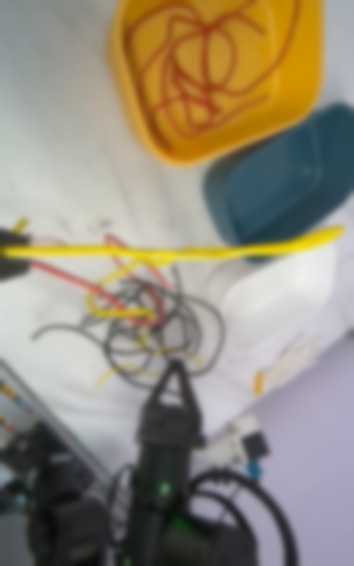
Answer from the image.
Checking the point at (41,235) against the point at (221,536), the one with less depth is the point at (221,536).
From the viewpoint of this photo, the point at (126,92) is 25.0 cm away.
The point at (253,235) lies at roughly 47.4 cm from the camera.
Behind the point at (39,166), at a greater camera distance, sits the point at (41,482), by 15.2 cm.
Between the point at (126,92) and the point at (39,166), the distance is 11.8 cm.
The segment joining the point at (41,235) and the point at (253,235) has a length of 30.7 cm.
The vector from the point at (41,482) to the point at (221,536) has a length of 30.5 cm.
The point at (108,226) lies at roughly 36.2 cm from the camera.
